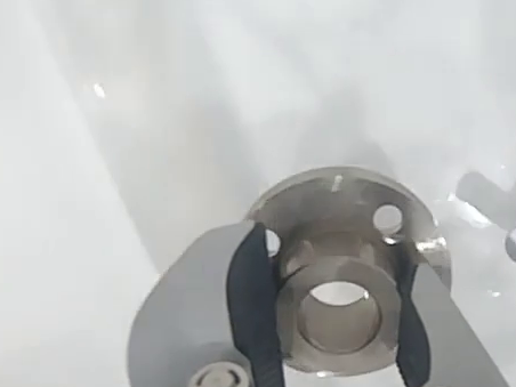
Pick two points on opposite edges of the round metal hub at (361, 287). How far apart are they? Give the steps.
True size ≈ 5.0 cm
Edges: (331, 166), (382, 367)
Size in pixels = √((382 - 331)² + (367 - 166)²) = 207 px
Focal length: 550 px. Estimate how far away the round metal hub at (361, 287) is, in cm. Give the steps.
Distance = focal length · true size / size in pixels = 550 · 5.0 / 207 = 13.3 cm
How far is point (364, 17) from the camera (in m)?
0.151
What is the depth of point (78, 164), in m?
0.167
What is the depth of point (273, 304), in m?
0.124
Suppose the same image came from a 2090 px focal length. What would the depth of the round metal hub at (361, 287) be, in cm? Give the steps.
Distance = focal length · true size / size in pixels = 2090 · 5.0 / 207 = 50.5 cm
